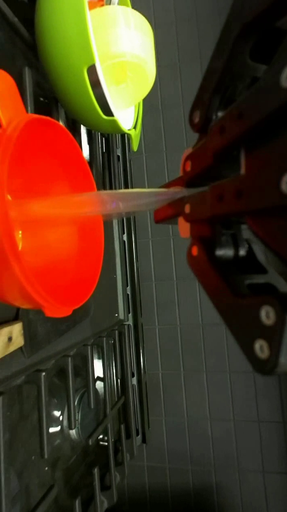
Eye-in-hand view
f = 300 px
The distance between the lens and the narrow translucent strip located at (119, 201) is 14.9cm.
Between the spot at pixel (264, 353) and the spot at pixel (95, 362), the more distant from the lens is the spot at pixel (95, 362).
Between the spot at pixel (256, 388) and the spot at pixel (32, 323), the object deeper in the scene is the spot at pixel (256, 388).
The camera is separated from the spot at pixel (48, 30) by 30.0cm.
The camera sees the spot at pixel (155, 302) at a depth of 66.1cm.
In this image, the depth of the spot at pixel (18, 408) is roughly 26.5cm.
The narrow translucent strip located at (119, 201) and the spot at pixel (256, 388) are 59.1cm apart.
